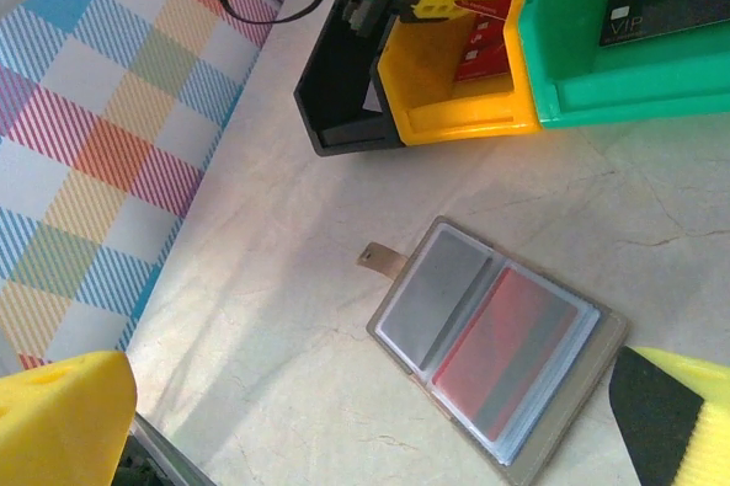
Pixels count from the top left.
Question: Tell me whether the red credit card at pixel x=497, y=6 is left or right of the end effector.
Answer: right

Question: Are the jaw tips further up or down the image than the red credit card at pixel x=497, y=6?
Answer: down

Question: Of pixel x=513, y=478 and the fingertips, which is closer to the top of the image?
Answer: the fingertips

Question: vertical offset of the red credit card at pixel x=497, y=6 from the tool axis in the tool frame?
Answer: up 3.8 cm

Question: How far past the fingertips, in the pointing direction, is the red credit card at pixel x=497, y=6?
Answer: 31.3 cm

